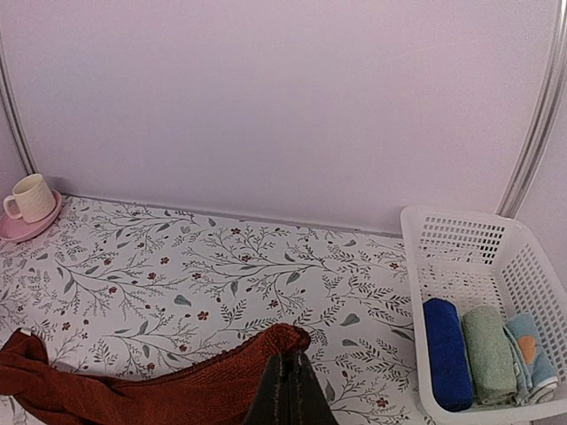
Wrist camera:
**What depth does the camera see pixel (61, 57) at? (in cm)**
46.0cm

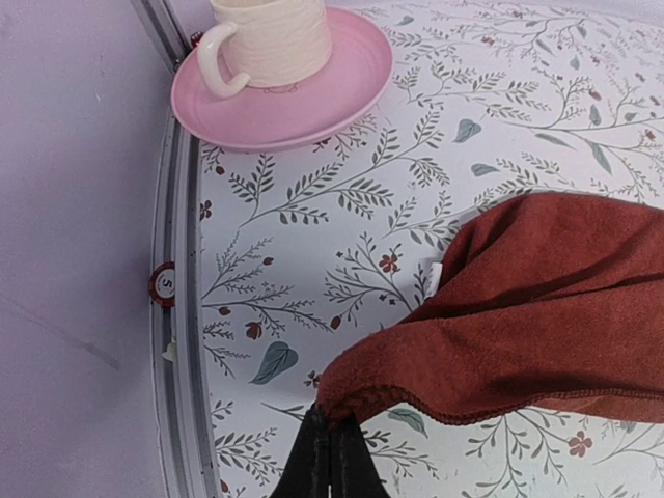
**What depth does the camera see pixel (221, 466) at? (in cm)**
18.4cm

